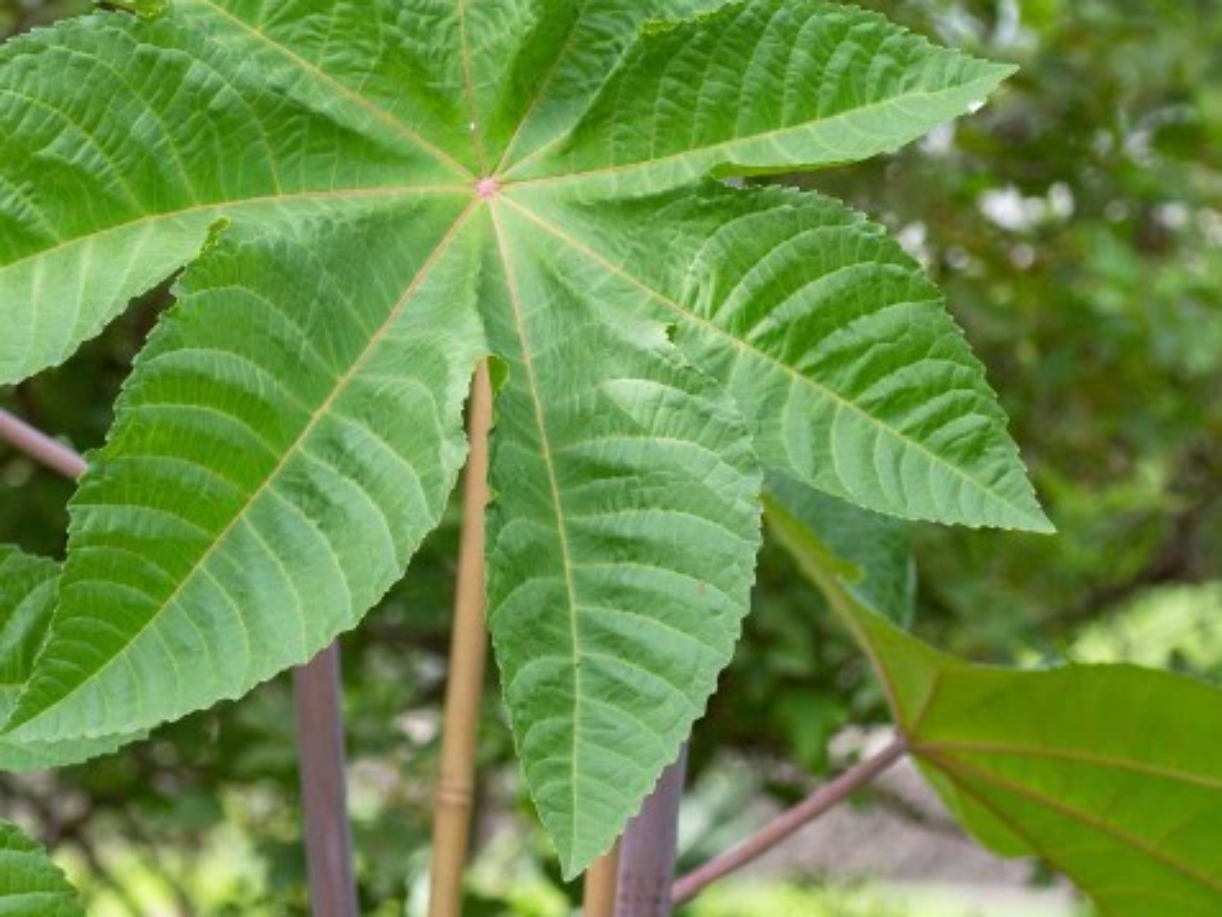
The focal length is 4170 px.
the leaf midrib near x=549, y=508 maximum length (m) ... 0.2
